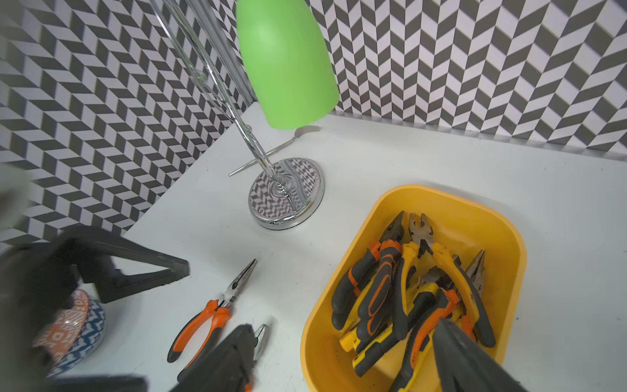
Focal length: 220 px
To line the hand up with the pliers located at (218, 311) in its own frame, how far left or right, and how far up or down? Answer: Left by 6.2 inches, down by 7.3 inches.
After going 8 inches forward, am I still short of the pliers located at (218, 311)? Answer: Nope.
